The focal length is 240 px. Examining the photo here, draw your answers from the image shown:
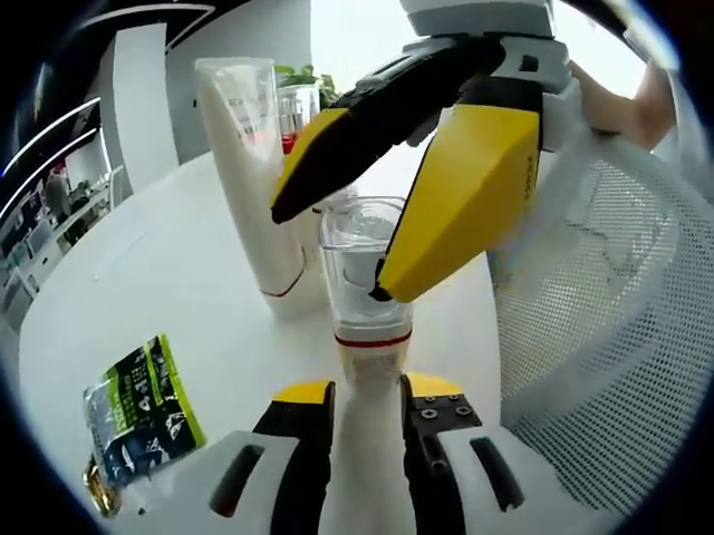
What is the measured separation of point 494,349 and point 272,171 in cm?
20.0

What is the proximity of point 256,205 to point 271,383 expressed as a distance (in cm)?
11.8

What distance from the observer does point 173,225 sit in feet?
1.069

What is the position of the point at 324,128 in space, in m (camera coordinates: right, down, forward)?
(-0.014, -0.051, 0.076)

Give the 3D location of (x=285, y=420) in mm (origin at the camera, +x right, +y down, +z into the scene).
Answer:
(-28, 55, 69)

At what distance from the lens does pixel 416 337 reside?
0.564ft

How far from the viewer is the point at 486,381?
13.8cm

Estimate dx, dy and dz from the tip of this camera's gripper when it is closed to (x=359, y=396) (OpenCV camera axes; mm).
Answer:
(1, 33, 13)

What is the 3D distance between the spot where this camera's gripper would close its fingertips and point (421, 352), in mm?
60

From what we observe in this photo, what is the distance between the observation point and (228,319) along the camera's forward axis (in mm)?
183

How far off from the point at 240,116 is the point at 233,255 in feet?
0.650

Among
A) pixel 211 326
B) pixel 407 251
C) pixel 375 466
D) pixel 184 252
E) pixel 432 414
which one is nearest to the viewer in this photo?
pixel 407 251

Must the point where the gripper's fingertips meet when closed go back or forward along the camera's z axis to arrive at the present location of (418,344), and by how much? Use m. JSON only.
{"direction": "forward", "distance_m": 0.042}

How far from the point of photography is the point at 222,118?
0.259 ft

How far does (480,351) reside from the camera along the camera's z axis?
158 mm

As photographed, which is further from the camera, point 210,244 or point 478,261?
point 210,244

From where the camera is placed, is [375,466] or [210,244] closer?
[375,466]

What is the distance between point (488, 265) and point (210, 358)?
0.929 feet

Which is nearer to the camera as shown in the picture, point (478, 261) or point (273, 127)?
point (273, 127)

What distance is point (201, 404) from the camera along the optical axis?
121 millimetres

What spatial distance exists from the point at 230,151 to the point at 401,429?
0.181m

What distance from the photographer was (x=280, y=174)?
0.128 metres

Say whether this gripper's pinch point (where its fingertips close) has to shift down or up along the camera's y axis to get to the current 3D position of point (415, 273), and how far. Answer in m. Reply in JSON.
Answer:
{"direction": "up", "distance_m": 0.049}

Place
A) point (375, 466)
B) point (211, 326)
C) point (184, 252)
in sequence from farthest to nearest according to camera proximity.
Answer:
point (184, 252) > point (211, 326) > point (375, 466)

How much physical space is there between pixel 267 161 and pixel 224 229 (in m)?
0.239

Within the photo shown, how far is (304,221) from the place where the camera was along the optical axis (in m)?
0.169

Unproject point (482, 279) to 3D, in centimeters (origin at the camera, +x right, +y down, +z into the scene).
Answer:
(12.2, 1.1, 21.7)
